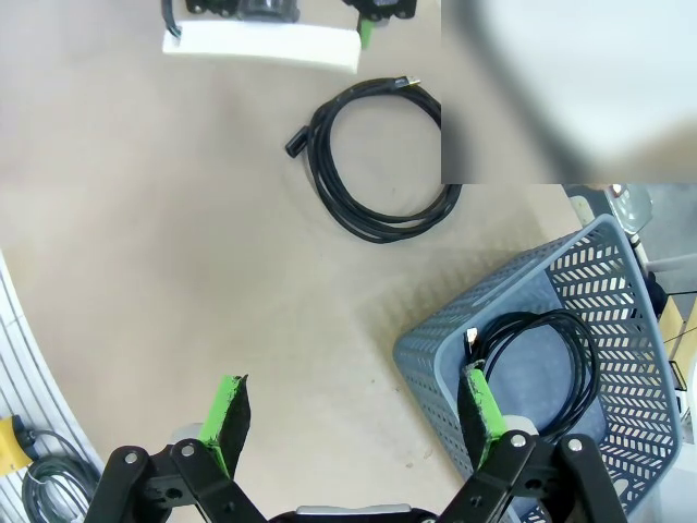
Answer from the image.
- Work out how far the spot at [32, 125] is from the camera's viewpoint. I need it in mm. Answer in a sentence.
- The spot at [32, 125] appears at a camera distance of 314mm.
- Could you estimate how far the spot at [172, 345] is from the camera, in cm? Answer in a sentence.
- Along the camera's viewing axis, the spot at [172, 345] is 32.7cm out.
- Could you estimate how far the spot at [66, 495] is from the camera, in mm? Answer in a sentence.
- The camera sees the spot at [66, 495] at a depth of 379mm.
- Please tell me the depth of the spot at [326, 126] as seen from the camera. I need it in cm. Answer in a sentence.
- From the lens, the spot at [326, 126] is about 36.1cm away.
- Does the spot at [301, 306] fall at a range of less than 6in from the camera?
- No
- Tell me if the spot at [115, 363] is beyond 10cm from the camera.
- Yes
